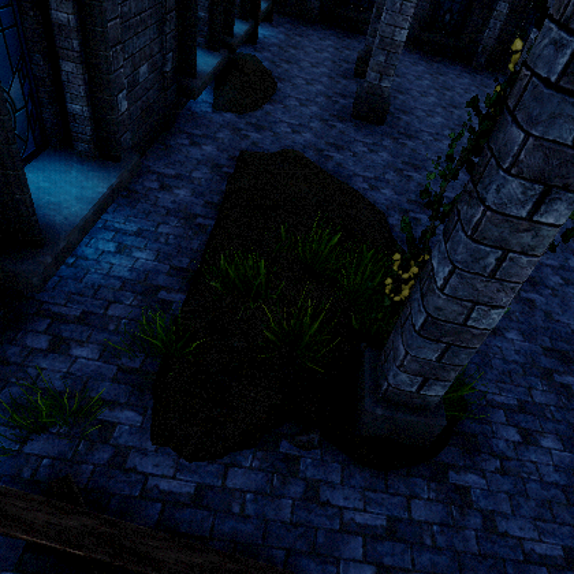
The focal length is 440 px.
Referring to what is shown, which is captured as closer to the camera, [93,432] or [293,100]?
[93,432]

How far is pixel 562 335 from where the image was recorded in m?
5.36

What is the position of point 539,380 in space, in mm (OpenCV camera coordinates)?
(2846, 1068, 4665)

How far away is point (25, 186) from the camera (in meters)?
3.64

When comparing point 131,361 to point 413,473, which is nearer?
point 413,473

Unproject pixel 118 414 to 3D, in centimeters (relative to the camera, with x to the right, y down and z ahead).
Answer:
(-137, 106, 356)

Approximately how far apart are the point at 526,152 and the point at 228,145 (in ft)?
20.2

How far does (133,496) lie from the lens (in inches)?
121

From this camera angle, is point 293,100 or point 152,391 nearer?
point 152,391

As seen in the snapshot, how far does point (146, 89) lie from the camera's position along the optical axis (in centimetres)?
657

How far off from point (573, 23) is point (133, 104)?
549 centimetres

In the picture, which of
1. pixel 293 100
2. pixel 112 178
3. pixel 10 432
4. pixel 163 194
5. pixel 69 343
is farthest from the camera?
pixel 293 100

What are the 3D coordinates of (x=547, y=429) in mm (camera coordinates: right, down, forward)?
(2649, 1460, 4146)

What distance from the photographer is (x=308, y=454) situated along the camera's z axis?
11.6 ft

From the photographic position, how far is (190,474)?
3254 mm

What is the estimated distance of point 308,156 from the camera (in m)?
7.94

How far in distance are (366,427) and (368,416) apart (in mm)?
160

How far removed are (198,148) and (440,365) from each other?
5684 millimetres

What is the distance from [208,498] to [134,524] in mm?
520

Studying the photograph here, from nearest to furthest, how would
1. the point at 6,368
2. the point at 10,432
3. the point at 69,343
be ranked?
the point at 10,432
the point at 6,368
the point at 69,343

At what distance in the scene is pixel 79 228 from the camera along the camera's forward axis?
441cm

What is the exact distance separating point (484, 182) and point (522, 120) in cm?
36

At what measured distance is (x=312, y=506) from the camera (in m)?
3.20
